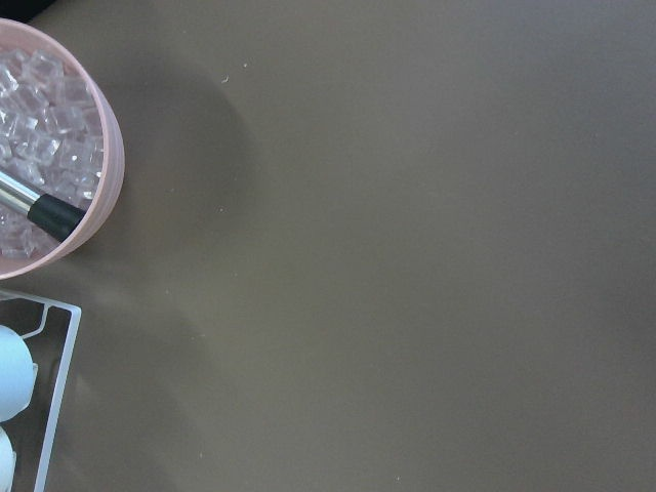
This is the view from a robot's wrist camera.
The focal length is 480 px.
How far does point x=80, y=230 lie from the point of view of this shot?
Looks like 13.8 inches.

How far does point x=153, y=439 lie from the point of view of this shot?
Looks like 17.3 inches.

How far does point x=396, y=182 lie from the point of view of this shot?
Looks like 16.9 inches.

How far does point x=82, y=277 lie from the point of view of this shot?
Looks like 17.4 inches.

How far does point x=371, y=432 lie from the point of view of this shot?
Looks like 16.9 inches.

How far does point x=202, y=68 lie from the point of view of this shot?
Looks like 17.2 inches.

